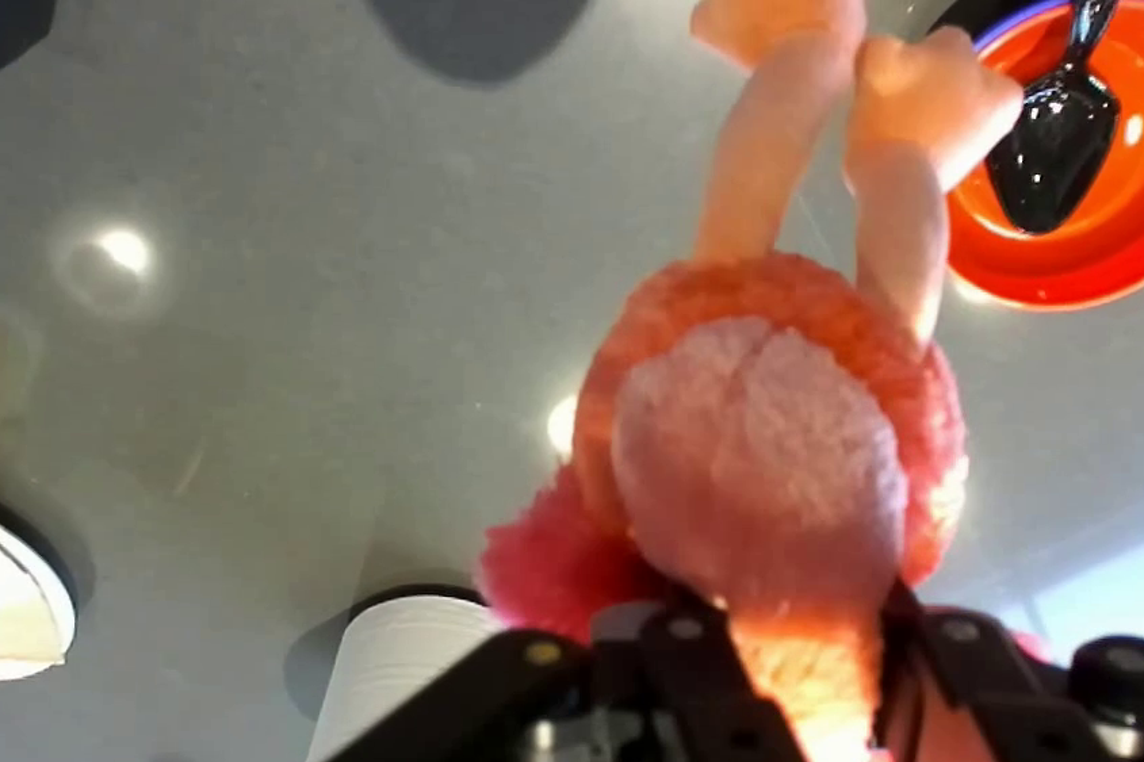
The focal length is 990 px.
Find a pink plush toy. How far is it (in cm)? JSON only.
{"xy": [756, 485], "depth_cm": 14.5}
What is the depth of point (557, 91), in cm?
49.0
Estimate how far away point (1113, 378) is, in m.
0.590
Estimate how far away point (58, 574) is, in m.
0.729
